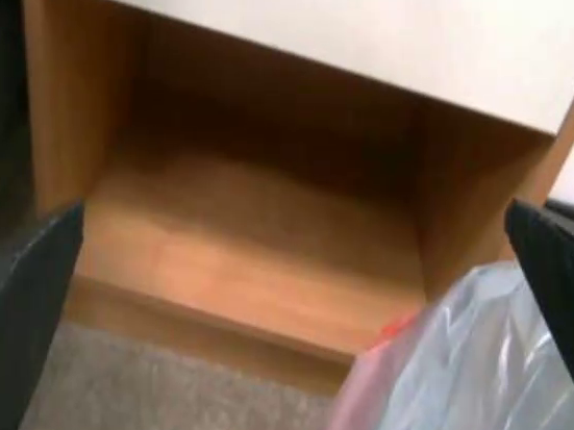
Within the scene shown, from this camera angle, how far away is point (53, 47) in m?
0.37

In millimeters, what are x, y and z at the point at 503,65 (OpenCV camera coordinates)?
(138, -72, 339)

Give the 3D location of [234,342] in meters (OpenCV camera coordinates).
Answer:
(-0.053, 0.094, 0.508)

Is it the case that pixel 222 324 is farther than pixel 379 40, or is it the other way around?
pixel 222 324

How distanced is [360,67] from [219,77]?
38.2 cm

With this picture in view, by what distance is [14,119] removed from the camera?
60.7 cm

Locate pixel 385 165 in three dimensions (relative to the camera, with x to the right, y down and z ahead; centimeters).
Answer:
(12.9, -5.0, 69.1)

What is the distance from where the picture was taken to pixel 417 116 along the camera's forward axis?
70.3cm

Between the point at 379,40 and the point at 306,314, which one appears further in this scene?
the point at 306,314

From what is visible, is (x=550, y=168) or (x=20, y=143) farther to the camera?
(x=20, y=143)

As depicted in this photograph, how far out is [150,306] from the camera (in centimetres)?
49.2

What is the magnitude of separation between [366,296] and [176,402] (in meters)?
0.21

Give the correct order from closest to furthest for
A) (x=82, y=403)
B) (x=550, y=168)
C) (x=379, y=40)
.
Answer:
(x=379, y=40) < (x=550, y=168) < (x=82, y=403)

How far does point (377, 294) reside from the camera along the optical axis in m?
0.54

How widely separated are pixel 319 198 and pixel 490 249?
0.23m

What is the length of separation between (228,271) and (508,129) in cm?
27.2

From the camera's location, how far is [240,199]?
0.58m

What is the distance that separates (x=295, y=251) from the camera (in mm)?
554

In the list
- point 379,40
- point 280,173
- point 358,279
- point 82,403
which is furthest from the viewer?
point 280,173

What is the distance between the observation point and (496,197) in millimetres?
442

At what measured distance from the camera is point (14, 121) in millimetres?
609

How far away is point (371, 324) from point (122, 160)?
0.996 ft

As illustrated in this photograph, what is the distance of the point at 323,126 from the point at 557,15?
0.41 metres
